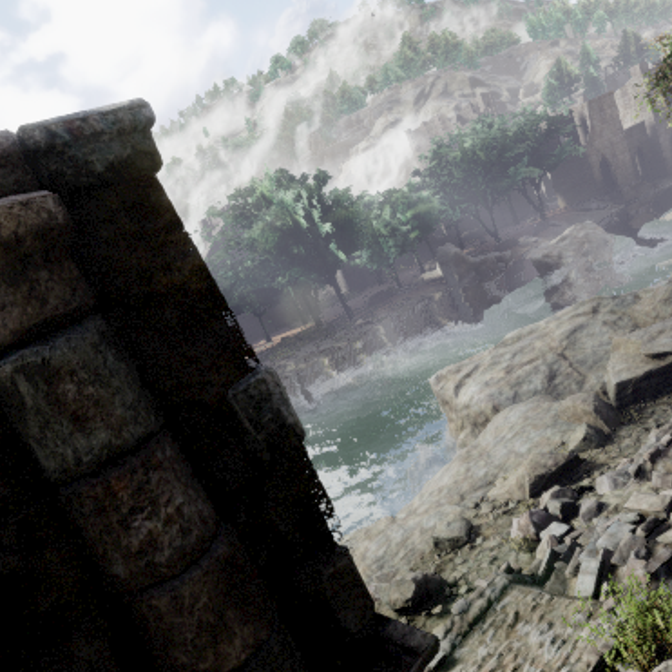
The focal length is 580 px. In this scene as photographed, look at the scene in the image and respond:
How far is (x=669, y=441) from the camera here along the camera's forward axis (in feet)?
30.0

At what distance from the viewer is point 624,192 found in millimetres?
62017

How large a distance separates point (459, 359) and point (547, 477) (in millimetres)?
21955

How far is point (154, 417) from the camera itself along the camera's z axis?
287cm

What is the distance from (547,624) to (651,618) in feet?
4.01

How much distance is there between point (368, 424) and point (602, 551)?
20.0 m

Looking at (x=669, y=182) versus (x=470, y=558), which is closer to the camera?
(x=470, y=558)

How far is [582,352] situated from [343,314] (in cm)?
3336

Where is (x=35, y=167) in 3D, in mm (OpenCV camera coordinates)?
(-1432, -788, 2875)

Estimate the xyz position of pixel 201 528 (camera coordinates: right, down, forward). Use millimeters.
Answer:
(-677, 977, 2872)

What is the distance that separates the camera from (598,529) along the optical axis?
761 cm

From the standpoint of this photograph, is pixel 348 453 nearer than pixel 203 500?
No

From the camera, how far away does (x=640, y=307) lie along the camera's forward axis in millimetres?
16671

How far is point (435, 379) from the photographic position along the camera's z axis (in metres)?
18.9

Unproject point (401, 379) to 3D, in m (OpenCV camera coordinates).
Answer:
(3.60, 2.52, 31.85)

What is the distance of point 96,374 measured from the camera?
8.75ft

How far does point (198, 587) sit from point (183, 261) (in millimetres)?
1734

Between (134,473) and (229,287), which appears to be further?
(229,287)

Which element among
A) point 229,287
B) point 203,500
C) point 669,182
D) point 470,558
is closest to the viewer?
point 203,500

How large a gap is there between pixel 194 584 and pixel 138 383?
1032 millimetres

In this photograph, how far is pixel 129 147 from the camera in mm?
3153

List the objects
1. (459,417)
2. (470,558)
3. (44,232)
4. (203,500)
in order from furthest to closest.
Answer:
1. (459,417)
2. (470,558)
3. (203,500)
4. (44,232)

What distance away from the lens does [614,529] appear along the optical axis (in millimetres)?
7450
